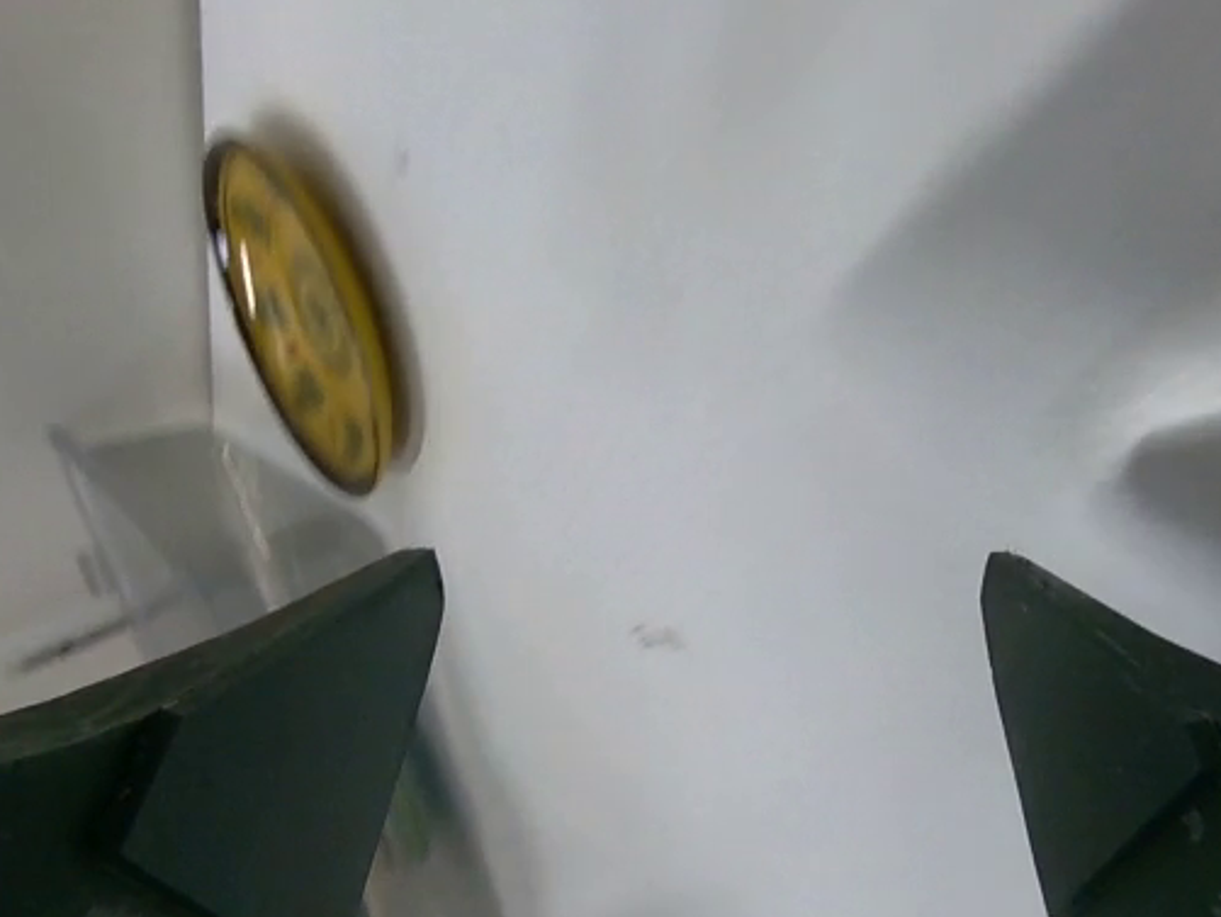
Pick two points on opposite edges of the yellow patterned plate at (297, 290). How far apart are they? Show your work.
Real size: about 14.4 cm
Opposite edges: (244, 141), (371, 491)
Size in the image = sqrt((371 - 244)^2 + (491 - 141)^2) = 372 px
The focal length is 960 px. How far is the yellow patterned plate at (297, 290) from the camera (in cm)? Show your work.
Distance from the camera = focal length * real size / size in the image = 960 * 14.4 / 372 = 37.2 cm
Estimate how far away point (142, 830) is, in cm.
7.8
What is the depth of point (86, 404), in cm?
55.7
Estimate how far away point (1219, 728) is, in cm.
8.1
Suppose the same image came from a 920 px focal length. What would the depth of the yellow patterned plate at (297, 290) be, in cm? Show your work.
Distance from the camera = focal length * real size / size in the image = 920 * 14.4 / 372 = 35.6 cm
